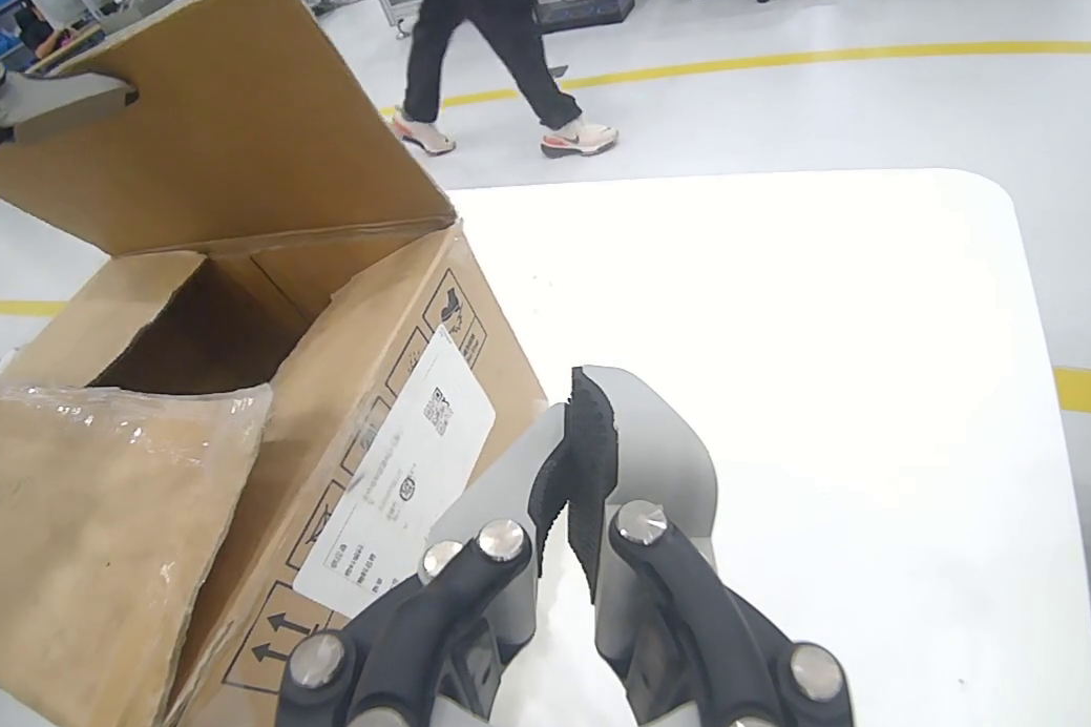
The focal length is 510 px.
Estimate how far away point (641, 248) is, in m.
0.450
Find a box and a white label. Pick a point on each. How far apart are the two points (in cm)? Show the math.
Box: pixel (281, 243), depth ≈ 27.7 cm
White label: pixel (416, 466), depth ≈ 21.9 cm
Difference in the image plane ≈ 15.2 cm
Depth difference = 27.7 − 21.9 = 5.8 cm
Total distance = √(difference in the image plane² + depth difference²) = √(15.2² + 5.8²) = 16.3 cm
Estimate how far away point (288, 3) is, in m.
0.156
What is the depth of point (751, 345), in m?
0.359
